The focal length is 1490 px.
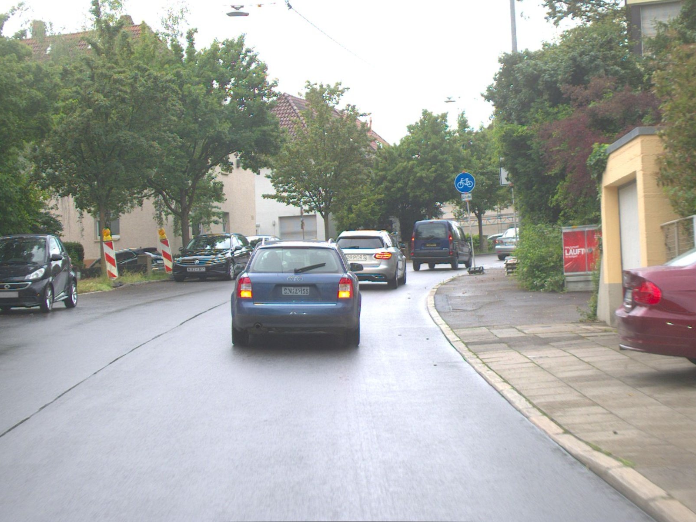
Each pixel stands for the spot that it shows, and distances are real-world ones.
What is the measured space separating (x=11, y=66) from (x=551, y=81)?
13.0 metres

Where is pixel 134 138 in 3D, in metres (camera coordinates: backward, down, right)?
(-43.15, -3.53, -6.19)

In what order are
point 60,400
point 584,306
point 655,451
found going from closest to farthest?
point 655,451 → point 60,400 → point 584,306

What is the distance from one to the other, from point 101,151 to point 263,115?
9.41 metres

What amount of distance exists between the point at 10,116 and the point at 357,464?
838 inches

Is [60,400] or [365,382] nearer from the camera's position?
[60,400]

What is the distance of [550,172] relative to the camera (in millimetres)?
33638

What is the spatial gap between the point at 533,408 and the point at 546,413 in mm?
451

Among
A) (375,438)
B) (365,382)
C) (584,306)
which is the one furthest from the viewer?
(584,306)

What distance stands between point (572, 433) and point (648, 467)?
1.98 metres

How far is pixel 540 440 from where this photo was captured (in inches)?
440

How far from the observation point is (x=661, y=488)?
8496mm

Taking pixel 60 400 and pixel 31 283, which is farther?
pixel 31 283

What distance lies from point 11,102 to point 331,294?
13.7 meters

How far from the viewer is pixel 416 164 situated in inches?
3037

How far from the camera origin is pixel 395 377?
15783 millimetres

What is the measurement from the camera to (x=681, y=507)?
8026 mm

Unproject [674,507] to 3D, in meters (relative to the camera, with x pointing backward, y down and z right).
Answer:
(-7.97, 1.31, 1.74)

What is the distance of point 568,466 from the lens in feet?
32.6

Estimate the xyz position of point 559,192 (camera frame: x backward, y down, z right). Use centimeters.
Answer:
(-3363, -155, 477)

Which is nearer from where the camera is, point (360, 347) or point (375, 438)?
point (375, 438)

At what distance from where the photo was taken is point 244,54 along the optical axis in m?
53.6

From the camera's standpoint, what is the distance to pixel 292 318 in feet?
61.9
